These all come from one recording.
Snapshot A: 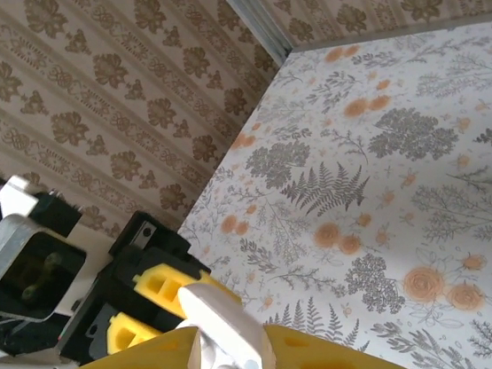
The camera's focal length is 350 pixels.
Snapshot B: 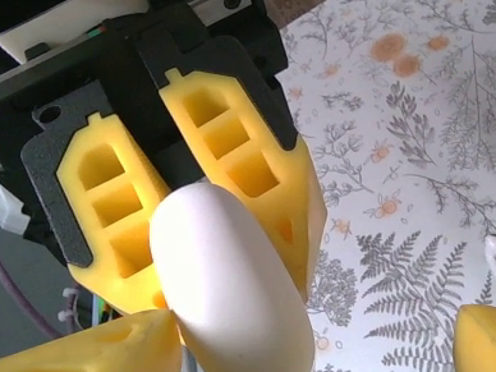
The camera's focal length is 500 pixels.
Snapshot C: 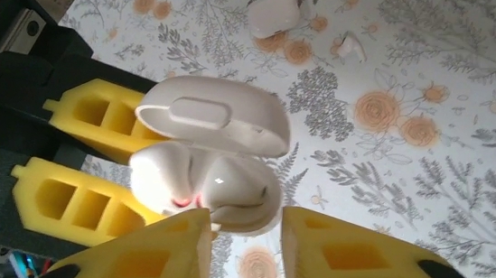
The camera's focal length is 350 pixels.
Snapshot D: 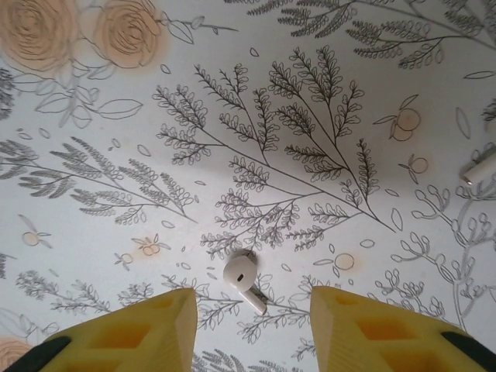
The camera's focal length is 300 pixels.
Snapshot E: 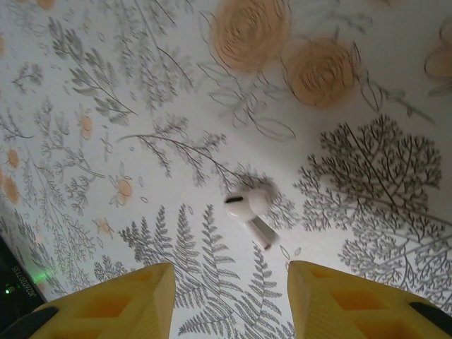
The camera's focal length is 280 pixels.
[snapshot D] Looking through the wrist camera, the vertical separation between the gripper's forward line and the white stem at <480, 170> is 2.4 centimetres up.
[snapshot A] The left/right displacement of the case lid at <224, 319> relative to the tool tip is 0.2 centimetres left.
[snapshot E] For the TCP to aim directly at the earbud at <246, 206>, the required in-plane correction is 0.8 centimetres right and 0.0 centimetres up.
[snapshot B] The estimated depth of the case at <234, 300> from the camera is 8.4 centimetres.
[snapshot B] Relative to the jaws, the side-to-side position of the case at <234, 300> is 1.4 centimetres left.
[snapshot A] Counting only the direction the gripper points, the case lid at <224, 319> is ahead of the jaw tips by 3.2 centimetres.
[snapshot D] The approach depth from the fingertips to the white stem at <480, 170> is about 4.7 centimetres.
